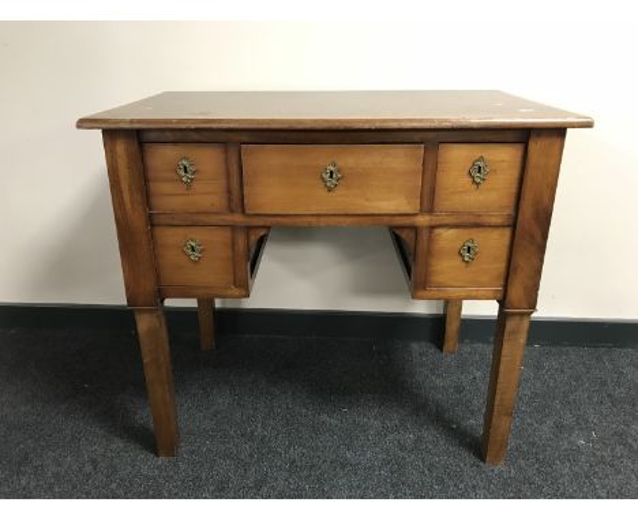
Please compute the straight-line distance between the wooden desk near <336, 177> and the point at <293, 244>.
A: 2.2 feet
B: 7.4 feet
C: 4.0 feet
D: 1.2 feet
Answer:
A
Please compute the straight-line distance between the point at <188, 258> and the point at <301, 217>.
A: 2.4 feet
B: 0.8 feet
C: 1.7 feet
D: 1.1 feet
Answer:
B
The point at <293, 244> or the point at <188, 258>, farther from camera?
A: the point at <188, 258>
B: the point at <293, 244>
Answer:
B
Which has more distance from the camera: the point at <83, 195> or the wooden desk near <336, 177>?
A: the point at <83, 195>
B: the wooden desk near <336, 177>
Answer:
A
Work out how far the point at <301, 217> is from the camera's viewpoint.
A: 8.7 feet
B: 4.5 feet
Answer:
B
